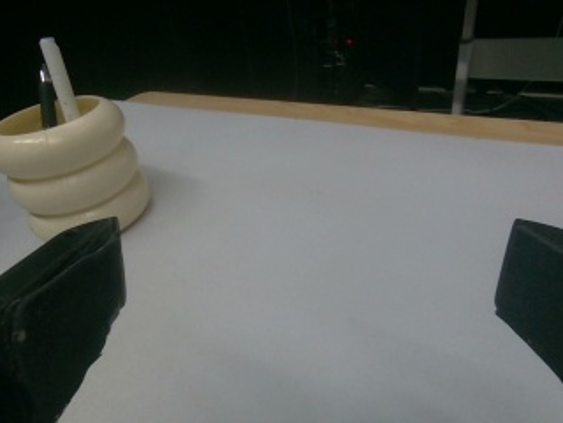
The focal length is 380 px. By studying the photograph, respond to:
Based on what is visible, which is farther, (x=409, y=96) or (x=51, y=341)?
(x=409, y=96)

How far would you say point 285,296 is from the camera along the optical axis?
243 millimetres

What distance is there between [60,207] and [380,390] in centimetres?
25.1

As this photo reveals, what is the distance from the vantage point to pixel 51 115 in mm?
308

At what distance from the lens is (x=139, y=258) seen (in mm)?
292

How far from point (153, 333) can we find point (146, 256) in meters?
0.078

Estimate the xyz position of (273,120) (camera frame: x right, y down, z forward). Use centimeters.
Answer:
(-1.0, -11.3, 47.8)

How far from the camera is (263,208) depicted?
324 millimetres

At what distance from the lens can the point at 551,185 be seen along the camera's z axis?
0.298 metres

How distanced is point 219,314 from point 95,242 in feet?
0.570

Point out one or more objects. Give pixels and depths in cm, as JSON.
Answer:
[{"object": "cream holder", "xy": [69, 166], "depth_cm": 27.0}]

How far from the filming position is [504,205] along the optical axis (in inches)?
11.32

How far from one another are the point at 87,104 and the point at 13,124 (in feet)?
0.192

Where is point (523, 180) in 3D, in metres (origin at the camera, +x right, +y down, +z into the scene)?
(0.192, -0.025, 0.308)

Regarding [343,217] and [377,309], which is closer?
[377,309]

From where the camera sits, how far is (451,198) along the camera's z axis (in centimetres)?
30.2

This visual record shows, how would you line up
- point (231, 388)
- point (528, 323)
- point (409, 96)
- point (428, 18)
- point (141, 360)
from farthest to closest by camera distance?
point (409, 96) → point (428, 18) → point (141, 360) → point (231, 388) → point (528, 323)

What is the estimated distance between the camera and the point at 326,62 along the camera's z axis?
1.783m
